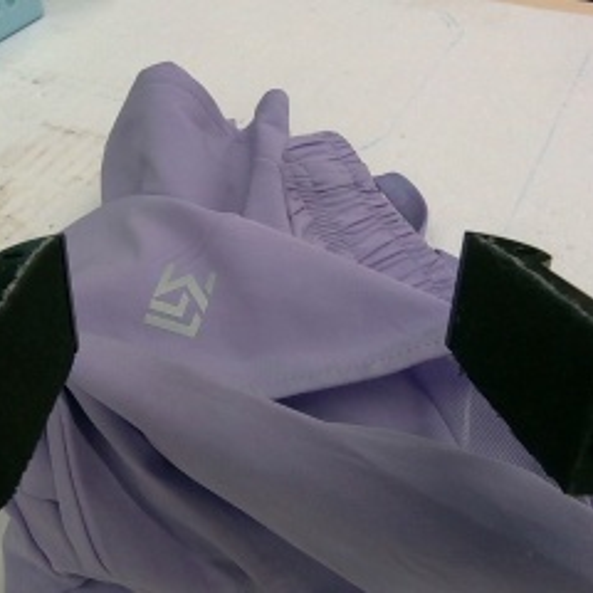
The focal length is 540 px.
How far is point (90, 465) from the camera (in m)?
0.137
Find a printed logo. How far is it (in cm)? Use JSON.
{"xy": [179, 290], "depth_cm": 16.0}
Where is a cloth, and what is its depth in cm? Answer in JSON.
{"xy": [280, 453], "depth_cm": 10.7}
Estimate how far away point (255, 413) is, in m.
0.110
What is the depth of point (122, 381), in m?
0.123
